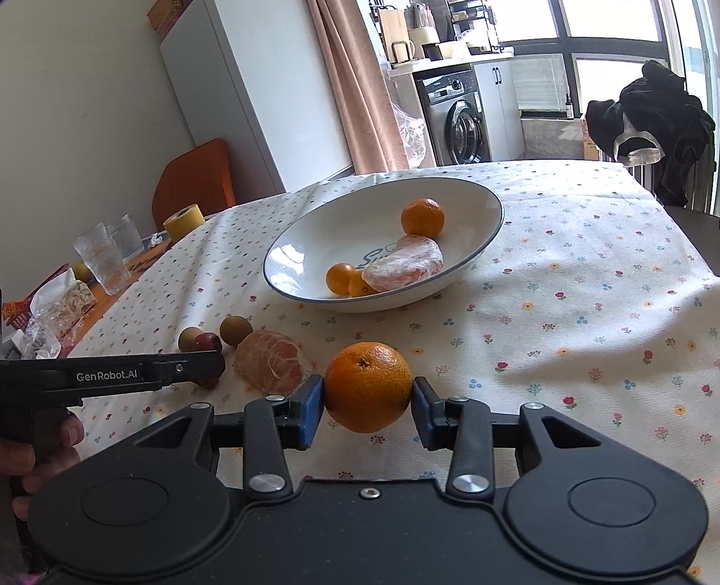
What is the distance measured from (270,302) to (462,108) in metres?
1.855

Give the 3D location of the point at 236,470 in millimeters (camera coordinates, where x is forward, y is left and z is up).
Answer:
(175, 73, -103)

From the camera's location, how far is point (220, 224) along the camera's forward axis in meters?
0.571

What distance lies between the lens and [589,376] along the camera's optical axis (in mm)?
155

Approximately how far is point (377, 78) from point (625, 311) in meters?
1.309

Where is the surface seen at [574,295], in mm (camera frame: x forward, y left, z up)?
(205, -146, -2)

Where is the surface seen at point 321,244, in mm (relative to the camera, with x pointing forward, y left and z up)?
(348, 39, 49)

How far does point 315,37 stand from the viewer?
1.026m

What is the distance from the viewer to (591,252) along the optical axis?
0.761ft

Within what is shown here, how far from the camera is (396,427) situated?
17.4cm

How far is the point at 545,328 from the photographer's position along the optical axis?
0.194m

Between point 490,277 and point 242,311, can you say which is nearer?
point 490,277

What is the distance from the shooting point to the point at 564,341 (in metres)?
0.178

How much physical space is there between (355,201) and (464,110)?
1.741 meters

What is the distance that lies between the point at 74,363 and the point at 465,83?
6.990 feet

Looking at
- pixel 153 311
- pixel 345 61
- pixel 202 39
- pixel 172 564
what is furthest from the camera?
pixel 345 61

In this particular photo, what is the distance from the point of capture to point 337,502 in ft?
0.171

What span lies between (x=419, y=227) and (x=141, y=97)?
4.840 ft

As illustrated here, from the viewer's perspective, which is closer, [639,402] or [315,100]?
[639,402]

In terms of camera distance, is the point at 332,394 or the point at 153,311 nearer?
the point at 332,394

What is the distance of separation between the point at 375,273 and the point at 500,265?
102 mm

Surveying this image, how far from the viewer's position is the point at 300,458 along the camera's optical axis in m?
0.174

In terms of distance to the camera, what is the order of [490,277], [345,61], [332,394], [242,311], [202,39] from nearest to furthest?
[332,394], [490,277], [242,311], [202,39], [345,61]
